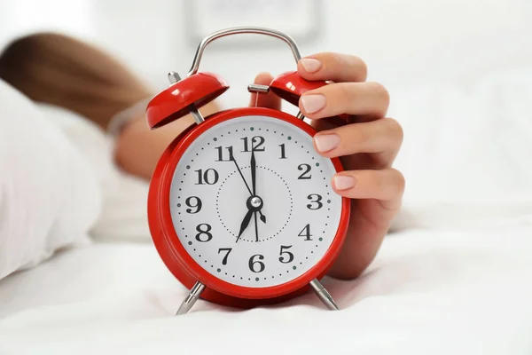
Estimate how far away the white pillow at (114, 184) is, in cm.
87.0
